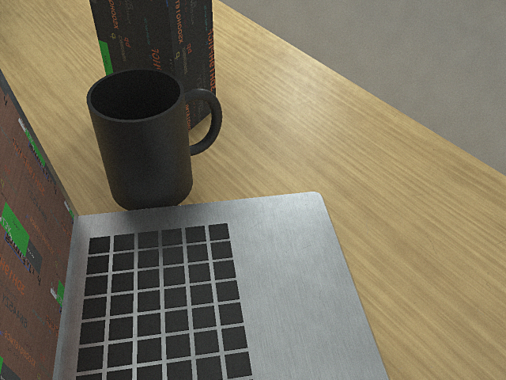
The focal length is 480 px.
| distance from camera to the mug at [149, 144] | 37 cm. |
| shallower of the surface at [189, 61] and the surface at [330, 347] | The surface at [330, 347]. |
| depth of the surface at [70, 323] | 33 cm. |
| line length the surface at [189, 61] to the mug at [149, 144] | 12 cm. |
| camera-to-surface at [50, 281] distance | 32 cm. |
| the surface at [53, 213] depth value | 35 cm. |
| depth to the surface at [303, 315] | 34 cm. |
